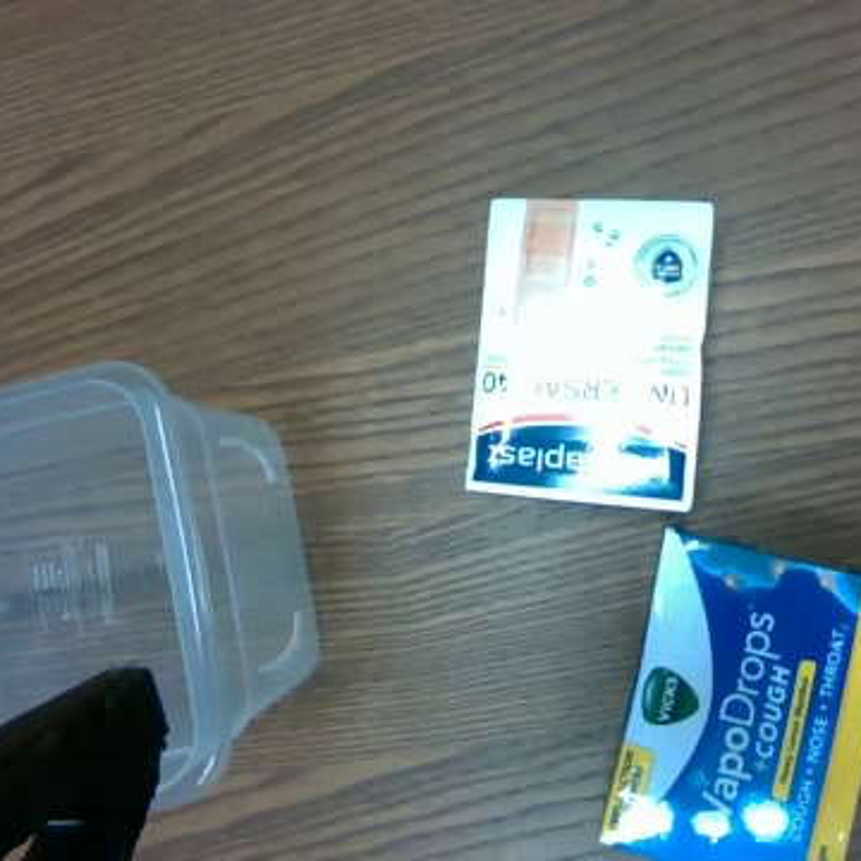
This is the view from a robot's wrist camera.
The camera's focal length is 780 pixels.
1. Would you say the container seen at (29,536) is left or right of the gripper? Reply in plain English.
The container seen at (29,536) is positioned to the gripper's left.
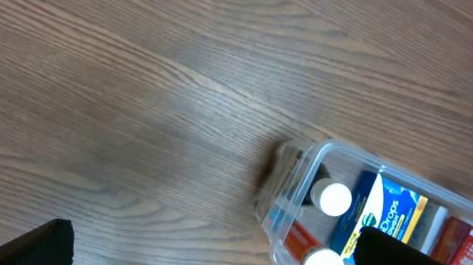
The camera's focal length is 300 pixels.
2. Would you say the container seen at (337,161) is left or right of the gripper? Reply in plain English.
The container seen at (337,161) is positioned to the gripper's right.
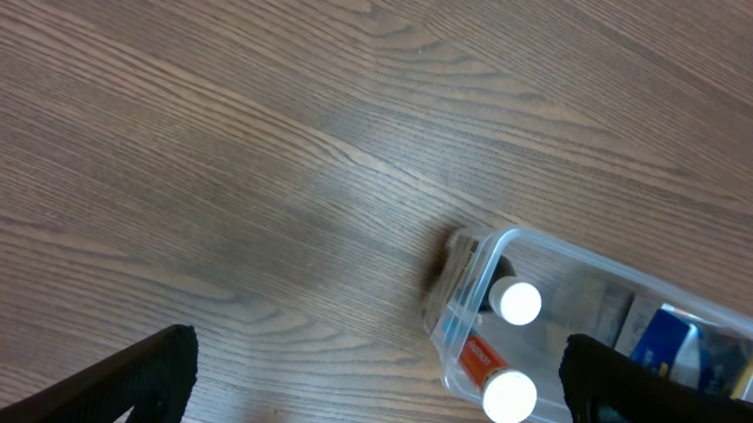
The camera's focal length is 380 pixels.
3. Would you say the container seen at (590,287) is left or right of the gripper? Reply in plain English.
The container seen at (590,287) is positioned to the gripper's right.
